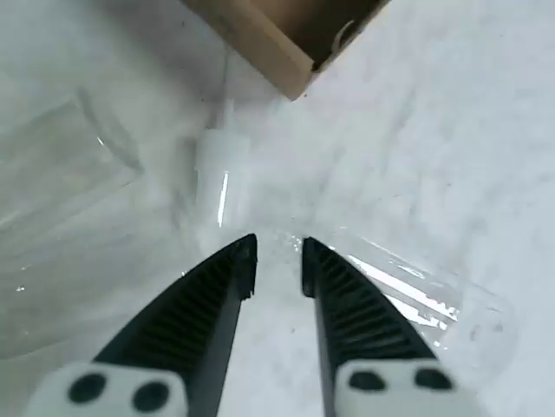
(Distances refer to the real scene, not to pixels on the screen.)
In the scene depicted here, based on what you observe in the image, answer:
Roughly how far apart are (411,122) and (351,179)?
0.152 feet

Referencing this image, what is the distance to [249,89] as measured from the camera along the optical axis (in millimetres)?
200

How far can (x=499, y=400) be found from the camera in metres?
0.23

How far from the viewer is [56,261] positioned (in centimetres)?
19.0

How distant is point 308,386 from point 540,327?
142mm

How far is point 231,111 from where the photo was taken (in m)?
0.20

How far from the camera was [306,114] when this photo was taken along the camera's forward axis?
0.21 m

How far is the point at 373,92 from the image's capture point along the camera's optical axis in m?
0.21

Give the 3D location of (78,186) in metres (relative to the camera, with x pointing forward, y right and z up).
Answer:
(0.188, -0.099, 0.011)

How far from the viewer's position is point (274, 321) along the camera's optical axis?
21.2cm

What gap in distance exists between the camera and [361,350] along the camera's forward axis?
0.09 m

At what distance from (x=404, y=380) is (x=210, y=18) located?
6.56 inches

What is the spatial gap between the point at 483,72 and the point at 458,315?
13.9 cm

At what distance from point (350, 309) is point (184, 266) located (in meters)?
0.12

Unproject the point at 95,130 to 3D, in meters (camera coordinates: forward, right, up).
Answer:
(0.184, -0.089, 0.037)

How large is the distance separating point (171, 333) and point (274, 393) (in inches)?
5.69

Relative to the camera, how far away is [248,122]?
0.662ft

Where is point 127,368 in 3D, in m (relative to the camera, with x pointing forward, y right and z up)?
(0.077, -0.031, -0.031)
